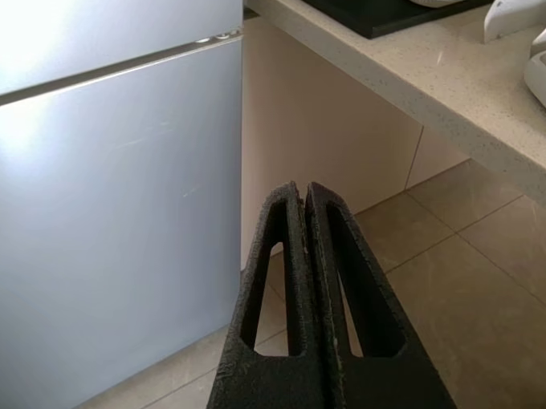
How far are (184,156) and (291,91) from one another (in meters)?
0.308

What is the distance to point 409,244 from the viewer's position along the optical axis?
1.587 m

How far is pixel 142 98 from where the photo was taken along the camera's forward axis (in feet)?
2.534

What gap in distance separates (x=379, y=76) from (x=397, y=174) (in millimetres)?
909

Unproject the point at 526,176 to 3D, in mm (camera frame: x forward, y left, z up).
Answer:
(533, -257, 29)

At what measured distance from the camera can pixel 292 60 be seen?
40.49 inches

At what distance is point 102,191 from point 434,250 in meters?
1.074

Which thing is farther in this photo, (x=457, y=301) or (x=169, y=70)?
(x=457, y=301)

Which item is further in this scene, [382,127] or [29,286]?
[382,127]

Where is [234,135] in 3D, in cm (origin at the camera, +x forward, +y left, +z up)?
(93.2, 7.1, 12.6)

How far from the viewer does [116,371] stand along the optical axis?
115.5 centimetres

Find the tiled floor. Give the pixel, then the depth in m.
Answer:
(466, 279), 1.501 m

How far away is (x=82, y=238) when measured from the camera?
0.865 meters

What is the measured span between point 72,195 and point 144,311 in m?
0.374

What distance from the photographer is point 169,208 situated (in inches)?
37.19

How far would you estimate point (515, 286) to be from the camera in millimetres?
1492

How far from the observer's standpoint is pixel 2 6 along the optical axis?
1.923 ft

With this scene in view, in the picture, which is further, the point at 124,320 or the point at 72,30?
the point at 124,320
